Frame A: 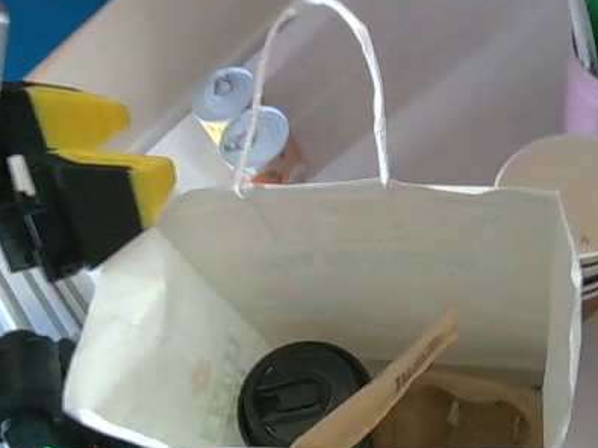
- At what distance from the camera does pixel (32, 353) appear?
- around 47.1 cm
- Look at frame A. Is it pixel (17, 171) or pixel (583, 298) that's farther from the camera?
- pixel (583, 298)
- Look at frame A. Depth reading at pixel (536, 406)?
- around 41.4 cm
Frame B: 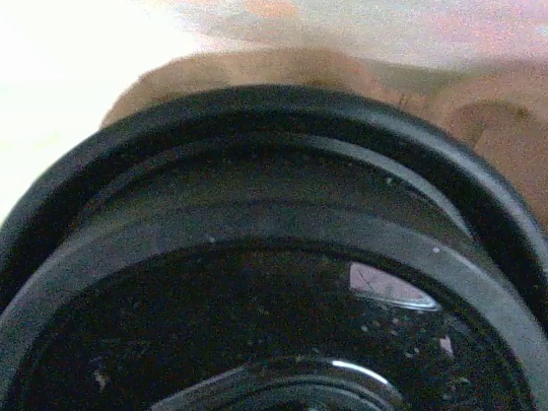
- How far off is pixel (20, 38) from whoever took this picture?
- around 20.0 cm
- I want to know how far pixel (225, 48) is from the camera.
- around 19.4 cm
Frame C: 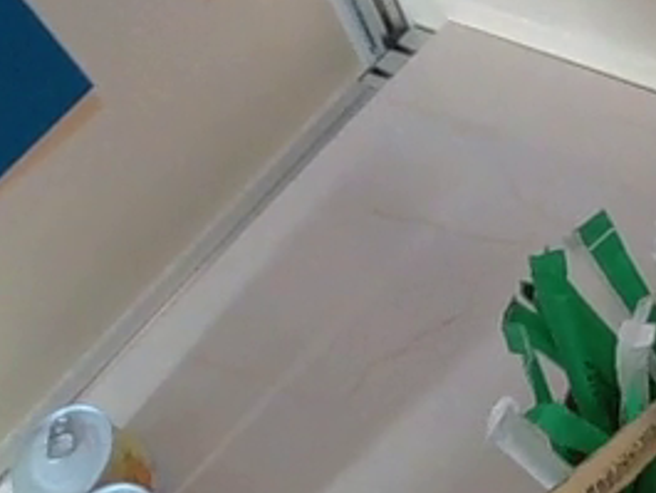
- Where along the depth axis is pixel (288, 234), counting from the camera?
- around 74.9 cm
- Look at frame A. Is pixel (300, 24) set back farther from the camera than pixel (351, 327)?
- yep
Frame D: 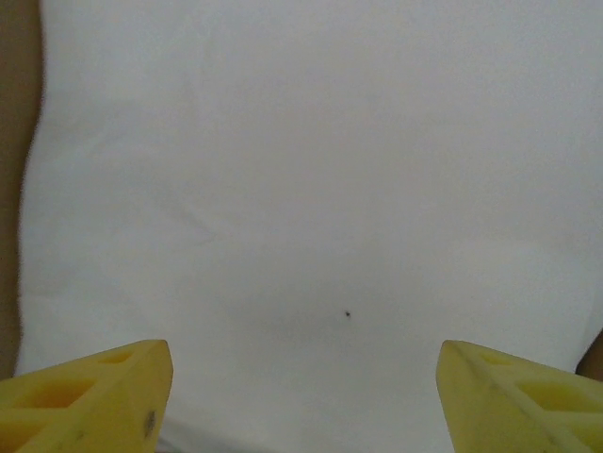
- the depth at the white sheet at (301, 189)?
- around 12.8 cm
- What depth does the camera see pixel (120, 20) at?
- around 12.3 cm
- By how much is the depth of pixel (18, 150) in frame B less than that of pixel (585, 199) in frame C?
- 43.3 cm
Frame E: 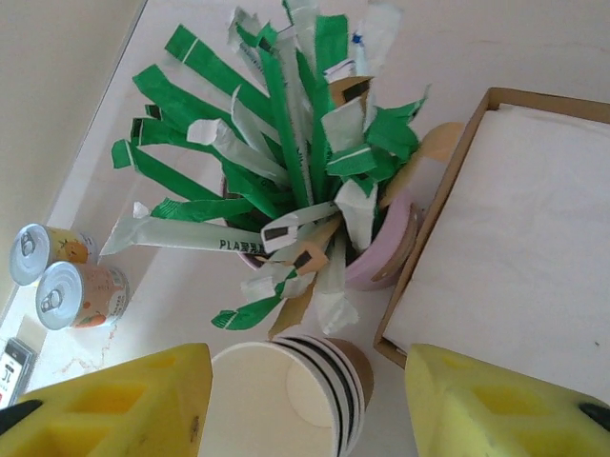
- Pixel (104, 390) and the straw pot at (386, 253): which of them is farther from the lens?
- the straw pot at (386, 253)
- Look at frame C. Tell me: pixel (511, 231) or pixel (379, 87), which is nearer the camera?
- pixel (511, 231)
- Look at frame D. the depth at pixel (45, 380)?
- around 7.1 cm
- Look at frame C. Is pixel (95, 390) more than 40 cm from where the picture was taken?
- yep
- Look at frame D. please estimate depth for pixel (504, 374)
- around 7.2 cm
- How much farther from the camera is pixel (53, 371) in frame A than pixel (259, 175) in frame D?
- 34.9 cm
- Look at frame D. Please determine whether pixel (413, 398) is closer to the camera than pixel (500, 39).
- nope
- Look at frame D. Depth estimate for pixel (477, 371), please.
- around 7.5 cm
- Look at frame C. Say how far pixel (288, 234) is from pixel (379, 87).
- around 17.4 cm
